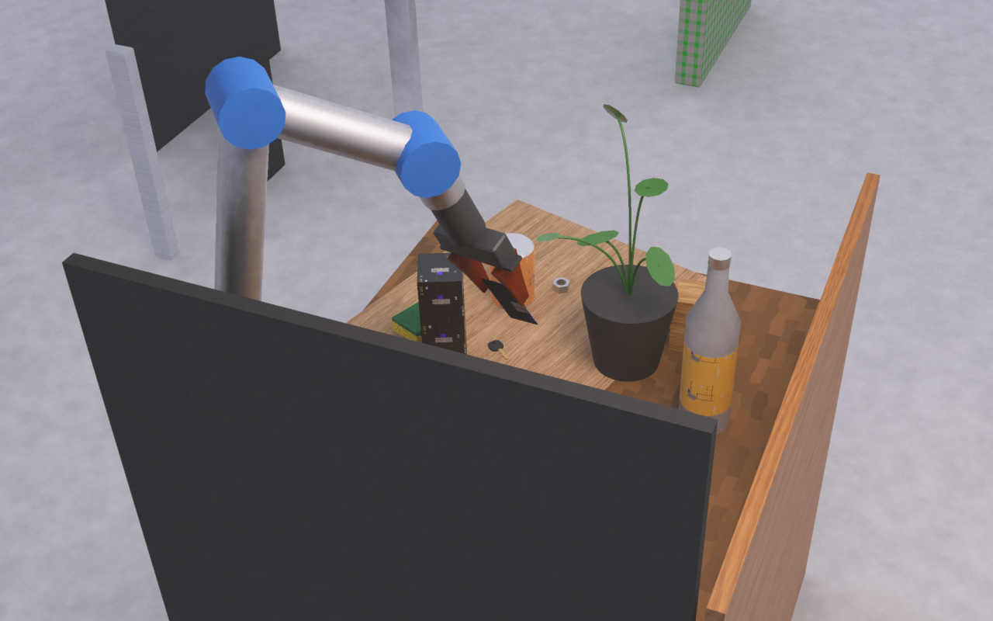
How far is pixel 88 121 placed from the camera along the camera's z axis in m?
4.03

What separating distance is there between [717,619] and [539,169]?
2.55 meters

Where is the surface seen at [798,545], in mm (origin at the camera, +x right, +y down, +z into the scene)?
(510, 396, 2107)

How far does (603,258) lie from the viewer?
7.175 feet

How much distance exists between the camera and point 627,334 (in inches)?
72.80

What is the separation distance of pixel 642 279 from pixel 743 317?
0.767 feet

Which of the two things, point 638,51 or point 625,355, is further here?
point 638,51

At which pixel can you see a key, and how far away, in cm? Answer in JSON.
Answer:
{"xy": [497, 347], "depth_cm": 199.8}

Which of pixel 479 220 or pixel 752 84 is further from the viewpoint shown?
pixel 752 84

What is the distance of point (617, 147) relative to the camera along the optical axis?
3.81m

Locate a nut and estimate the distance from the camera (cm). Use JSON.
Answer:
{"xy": [561, 285], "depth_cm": 212.6}

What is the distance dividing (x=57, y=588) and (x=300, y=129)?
1.52 meters

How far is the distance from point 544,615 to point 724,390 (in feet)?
1.72

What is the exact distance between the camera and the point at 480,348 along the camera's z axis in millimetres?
2003

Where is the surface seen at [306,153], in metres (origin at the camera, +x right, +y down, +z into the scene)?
(-0.585, -0.482, 3.834)

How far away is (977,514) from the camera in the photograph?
2.60 m

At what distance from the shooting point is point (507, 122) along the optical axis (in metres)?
3.95

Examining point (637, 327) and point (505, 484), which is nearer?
point (505, 484)

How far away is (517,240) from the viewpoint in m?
2.04
